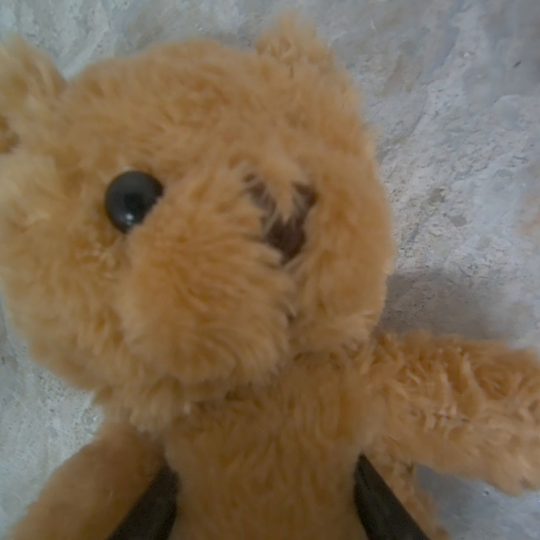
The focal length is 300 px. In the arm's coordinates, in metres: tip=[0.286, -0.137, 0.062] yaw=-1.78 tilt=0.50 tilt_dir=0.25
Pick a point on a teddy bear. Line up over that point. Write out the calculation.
Teddy bear: pixel (170, 197)
Spot straight below the gripper: (289, 393)
Gap right in the picture ≈ -0.016 m
Gap up in the picture ≈ 0.071 m
Picture right, in the arm's axes = (cos(yaw), sin(yaw)) = (cos(-1.78), sin(-1.78)) = (-0.208, -0.978)
Picture up, in the arm's axes = (-sin(yaw), cos(yaw)) = (0.978, -0.208)
Move = gap right × picture right + gap up × picture up = -0.016 × (-0.208, -0.978) + 0.071 × (0.978, -0.208) = (0.073, 0.001) m
Target = tip + move = (0.286, -0.137) + (0.073, 0.001) = (0.359, -0.136) m
Length of the move = √(0.073² + 0.001²) = 0.073 m
Lined up to begin with (within 0.02 m)? 0.073 ≥ 0.02, so no
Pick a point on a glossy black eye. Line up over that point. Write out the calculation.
Glossy black eye: pixel (134, 192)
Spot straight below the gripper: (289, 393)
Gap right in the picture ≈ -0.025 m
Gap up in the picture ≈ 0.072 m
Picture right, in the arm's axes = (cos(yaw), sin(yaw)) = (cos(-1.78), sin(-1.78)) = (-0.208, -0.978)
Picture up, in the arm's axes = (-sin(yaw), cos(yaw)) = (0.978, -0.208)
Move = gap right × picture right + gap up × picture up = -0.025 × (-0.208, -0.978) + 0.072 × (0.978, -0.208) = (0.076, 0.009) m
Target = tip + move = (0.286, -0.137) + (0.076, 0.009) = (0.362, -0.128) m
Length of the move = √(0.076² + 0.009²) = 0.077 m
Lined up to begin with (within 0.02 m)? 0.077 ≥ 0.02, so no
